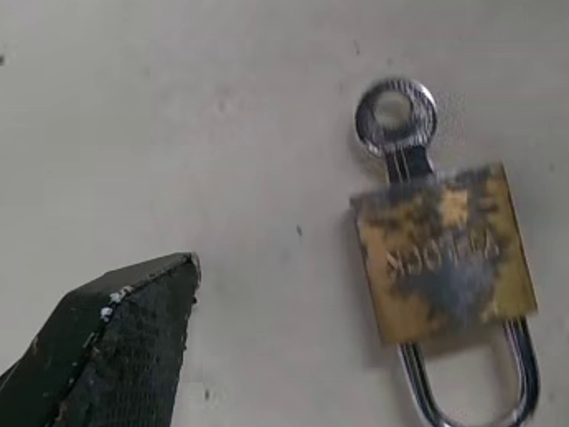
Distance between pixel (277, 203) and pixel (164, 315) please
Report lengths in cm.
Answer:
around 2.7 centimetres
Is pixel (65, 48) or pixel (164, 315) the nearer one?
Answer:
pixel (164, 315)
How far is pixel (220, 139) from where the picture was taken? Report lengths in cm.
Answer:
around 10.7 centimetres
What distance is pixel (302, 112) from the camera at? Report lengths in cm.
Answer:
around 10.6 centimetres
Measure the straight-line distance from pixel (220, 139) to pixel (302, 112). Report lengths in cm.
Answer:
around 1.4 centimetres
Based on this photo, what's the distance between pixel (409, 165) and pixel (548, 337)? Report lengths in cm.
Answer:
around 3.5 centimetres
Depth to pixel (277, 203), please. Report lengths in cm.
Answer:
around 10.5 centimetres
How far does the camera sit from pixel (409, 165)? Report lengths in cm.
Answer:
around 10.1 centimetres
